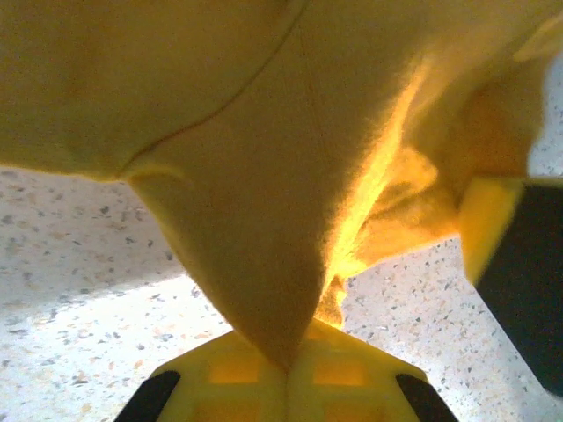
> In terms of distance from the camera, does the point at (x=512, y=18) exceed the point at (x=249, y=332)?
[1] Yes [2] No
1
> Under 20 cm from the camera, the point at (x=367, y=199)?
[1] Yes [2] No
1
> Report the depth value at the point at (x=171, y=149).
[1] 9.4 cm [2] 5.6 cm
1
> the depth at the point at (x=460, y=181)?
[1] 25.1 cm [2] 6.7 cm [3] 13.0 cm [4] 48.4 cm
3
> Estimate how far from the lens the point at (x=188, y=253) is.
[1] 17.2 cm [2] 9.6 cm
2
